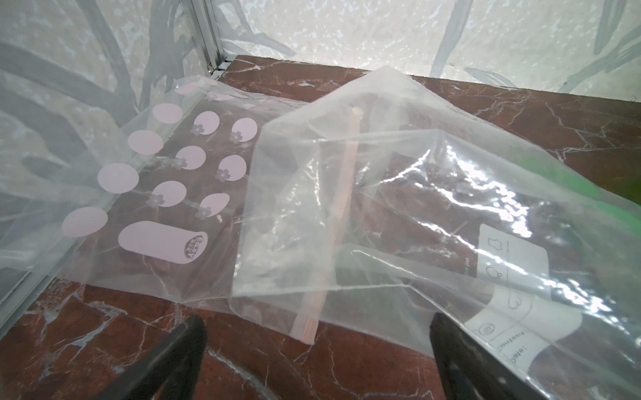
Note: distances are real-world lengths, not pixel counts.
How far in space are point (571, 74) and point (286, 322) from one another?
529 millimetres

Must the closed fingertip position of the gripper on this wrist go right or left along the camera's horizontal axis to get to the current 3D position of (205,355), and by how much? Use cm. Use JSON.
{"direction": "left", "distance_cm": 7.1}

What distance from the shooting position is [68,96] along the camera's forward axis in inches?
8.83

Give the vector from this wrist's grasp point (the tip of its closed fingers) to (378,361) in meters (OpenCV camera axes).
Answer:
(0.037, 0.046, 0.046)

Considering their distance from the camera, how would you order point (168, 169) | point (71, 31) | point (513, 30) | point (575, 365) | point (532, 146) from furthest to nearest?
point (513, 30) > point (532, 146) > point (71, 31) > point (168, 169) > point (575, 365)

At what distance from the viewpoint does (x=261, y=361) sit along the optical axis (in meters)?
0.140

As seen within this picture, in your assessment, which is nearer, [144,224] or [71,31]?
[144,224]

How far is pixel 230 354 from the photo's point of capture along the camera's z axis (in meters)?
0.141

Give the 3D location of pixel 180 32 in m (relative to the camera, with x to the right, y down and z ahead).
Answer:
(-0.213, -0.241, 0.345)

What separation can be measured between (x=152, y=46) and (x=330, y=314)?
38.7cm

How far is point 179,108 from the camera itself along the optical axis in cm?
22.8

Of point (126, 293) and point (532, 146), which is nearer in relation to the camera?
point (126, 293)

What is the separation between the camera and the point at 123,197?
0.583 feet

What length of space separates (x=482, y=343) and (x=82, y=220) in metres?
0.285

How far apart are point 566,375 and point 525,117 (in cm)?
28.8

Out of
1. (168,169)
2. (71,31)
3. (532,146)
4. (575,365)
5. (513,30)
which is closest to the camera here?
(575,365)

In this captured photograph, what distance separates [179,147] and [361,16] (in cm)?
31.9

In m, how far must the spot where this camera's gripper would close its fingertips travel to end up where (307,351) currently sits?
0.064

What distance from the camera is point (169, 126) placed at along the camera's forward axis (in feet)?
0.709

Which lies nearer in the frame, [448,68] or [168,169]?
[168,169]

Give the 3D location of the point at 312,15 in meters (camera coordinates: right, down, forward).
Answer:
(-0.010, -0.268, 0.351)

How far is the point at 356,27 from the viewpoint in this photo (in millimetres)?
353

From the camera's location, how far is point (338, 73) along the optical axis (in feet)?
1.140

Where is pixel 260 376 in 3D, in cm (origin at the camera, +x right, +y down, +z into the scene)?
(-3.5, 10.1, 13.5)

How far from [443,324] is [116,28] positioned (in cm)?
40.1

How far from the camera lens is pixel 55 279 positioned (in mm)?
164

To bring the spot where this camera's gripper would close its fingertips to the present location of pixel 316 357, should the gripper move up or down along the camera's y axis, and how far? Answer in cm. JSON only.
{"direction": "down", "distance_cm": 4.3}
